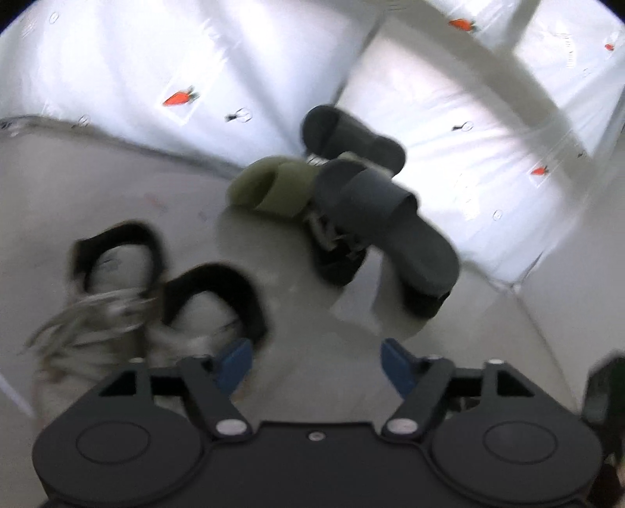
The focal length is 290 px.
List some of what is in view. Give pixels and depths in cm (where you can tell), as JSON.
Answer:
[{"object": "white sheet wall", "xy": [117, 70], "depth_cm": 37.3}, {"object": "pale grey floor", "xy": [117, 164], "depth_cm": 42.5}, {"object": "olive-green foam slide", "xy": [273, 188], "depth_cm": 44.8}, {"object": "black lace-up trainer", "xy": [336, 258]}]

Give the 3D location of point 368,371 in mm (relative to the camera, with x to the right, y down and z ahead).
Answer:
(64, 127, 349)

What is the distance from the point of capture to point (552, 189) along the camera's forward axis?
0.64 m

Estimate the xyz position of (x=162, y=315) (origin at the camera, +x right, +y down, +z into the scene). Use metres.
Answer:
(-0.107, 0.031, 0.181)

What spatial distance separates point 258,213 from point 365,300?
235 millimetres

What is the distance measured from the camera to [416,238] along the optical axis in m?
0.41

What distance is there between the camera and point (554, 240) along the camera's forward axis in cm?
76.5

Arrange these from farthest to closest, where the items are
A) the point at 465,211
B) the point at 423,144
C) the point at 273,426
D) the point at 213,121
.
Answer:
the point at 465,211, the point at 423,144, the point at 213,121, the point at 273,426

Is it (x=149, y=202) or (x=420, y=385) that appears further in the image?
(x=149, y=202)

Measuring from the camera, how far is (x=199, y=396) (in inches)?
2.79

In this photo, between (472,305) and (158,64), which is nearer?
(158,64)

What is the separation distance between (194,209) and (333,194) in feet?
0.72

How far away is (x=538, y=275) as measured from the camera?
31.98 inches

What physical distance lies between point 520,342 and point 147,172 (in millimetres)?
947

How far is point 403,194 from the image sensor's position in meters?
0.36

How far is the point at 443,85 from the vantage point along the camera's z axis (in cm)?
47.7

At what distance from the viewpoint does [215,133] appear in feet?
1.66

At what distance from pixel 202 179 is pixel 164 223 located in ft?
0.54
